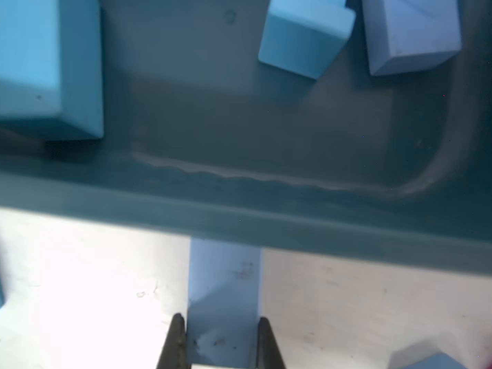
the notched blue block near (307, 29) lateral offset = 2.7 cm right
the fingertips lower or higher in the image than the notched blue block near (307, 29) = lower
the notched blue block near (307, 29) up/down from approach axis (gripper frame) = 10.1 cm up
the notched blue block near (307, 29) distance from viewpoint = 8.1 cm
